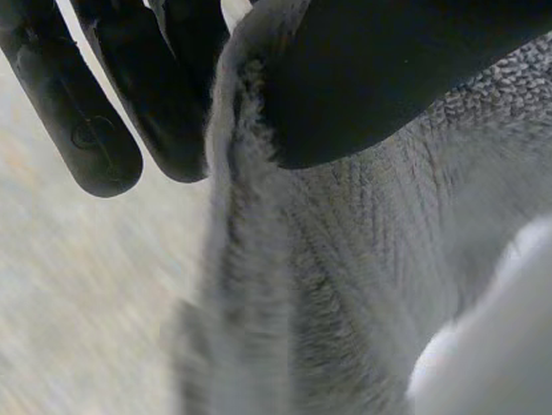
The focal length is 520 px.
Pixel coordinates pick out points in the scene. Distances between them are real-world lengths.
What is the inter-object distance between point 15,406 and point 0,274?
140 mm

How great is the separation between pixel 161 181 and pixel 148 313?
0.479 feet

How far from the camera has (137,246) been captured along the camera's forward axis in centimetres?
57.2

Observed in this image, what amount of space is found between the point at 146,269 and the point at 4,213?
0.545ft

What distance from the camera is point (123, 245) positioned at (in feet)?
1.869

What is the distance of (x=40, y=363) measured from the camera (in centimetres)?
54.9

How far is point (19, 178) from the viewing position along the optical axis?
55.6 centimetres

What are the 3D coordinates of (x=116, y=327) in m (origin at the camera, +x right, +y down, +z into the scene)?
(-0.174, 0.131, 0.563)

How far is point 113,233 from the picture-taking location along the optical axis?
569 mm

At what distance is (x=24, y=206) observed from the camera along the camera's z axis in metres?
0.555

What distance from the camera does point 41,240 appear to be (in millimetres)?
556

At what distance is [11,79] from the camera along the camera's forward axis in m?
0.561

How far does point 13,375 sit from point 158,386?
0.504 ft

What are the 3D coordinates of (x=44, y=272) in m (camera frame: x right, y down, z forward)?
(-0.251, 0.070, 0.555)
